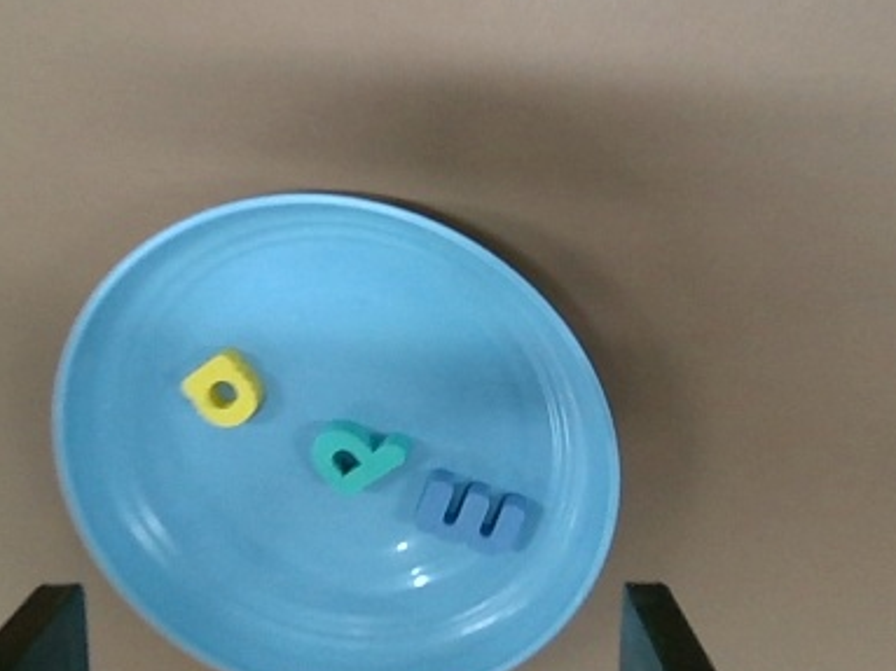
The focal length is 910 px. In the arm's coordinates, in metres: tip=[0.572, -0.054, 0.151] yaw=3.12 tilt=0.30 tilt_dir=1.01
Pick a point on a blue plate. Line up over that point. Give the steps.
Blue plate: pixel (373, 319)
Where the gripper would land: (452, 294)
Error right in the image: about -0.028 m
Error up in the image: about -0.010 m
Image right, in the arm's axes = (cos(yaw), sin(yaw)) = (cos(3.12), sin(3.12)) = (-1.000, 0.022)
Image up, in the arm's axes = (-sin(yaw), cos(yaw)) = (-0.022, -1.000)
Move = error right * image right + error up * image up = -0.028 * (-1.000, 0.022) + (-0.010) * (-0.022, -1.000) = (0.028, 0.009) m
New position = tip + move = (0.572, -0.054) + (0.028, 0.009) = (0.600, -0.045) m
Length of the move = sqrt(0.028^2 + 0.009^2) = 0.029 m
Lined up already (within 0.02 m)? 0.029 >= 0.02, so no
